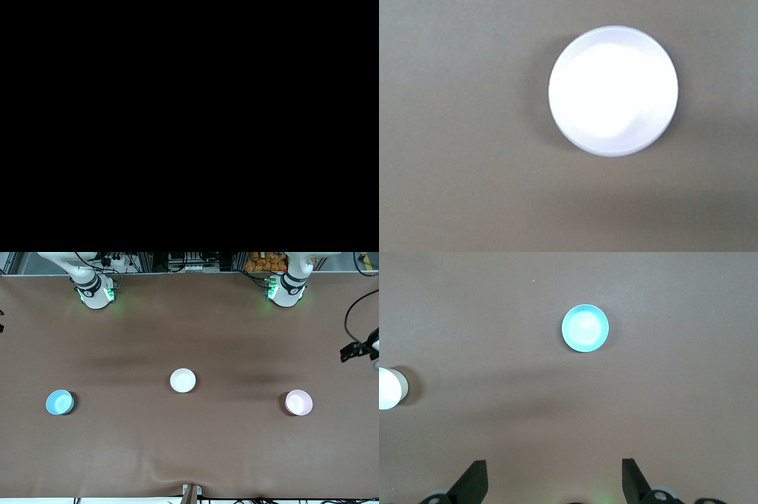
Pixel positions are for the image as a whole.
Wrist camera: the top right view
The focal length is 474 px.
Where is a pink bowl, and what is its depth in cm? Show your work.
Pixel: (612, 92)
Opposite edges: (547, 91), (678, 91)
Span in the image = 678 - 547 = 131 px
True span ≈ 12.5 cm
Depth = focal length · true span / span in the image = 474 · 12.5 / 131 = 45.2 cm
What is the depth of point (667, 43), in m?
0.469
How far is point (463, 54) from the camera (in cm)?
48.2
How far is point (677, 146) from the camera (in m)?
0.482
